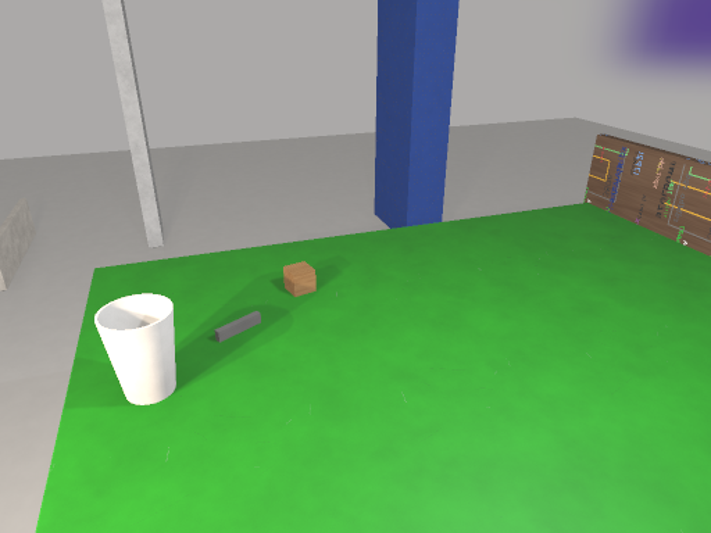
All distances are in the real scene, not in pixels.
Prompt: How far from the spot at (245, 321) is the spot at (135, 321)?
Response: Approximately 14.9 centimeters

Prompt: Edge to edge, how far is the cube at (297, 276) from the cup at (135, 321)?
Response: Approximately 22.2 centimeters

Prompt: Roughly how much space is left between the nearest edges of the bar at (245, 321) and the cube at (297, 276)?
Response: Approximately 7.9 centimeters

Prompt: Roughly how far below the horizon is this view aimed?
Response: Approximately 26°

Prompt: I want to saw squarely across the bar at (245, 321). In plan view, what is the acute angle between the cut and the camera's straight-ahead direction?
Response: Approximately 47°

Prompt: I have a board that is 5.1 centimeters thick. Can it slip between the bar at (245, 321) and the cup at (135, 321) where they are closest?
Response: Yes

